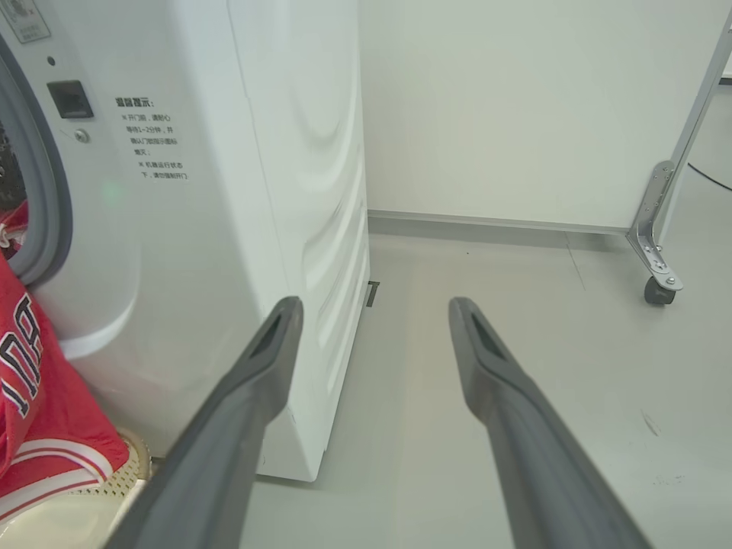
I need to know which is nearer the camera, pixel (77,507) or pixel (40,59). Reply in plain English.
Pixel (40,59).
I need to know which is nearer the camera, pixel (578,281) or pixel (134,216). Reply in plain English.
Pixel (134,216).
I need to know which is nearer the camera, pixel (672,517) or pixel (728,194). Reply in plain English.
Pixel (672,517).
Find the depth of pixel (284,154). Round it. Reply in plain English.
Pixel (284,154) sits about 30 cm away.
From pixel (40,59), how far is pixel (578,281)? Round it. Reply in plain English.
roughly 85 cm
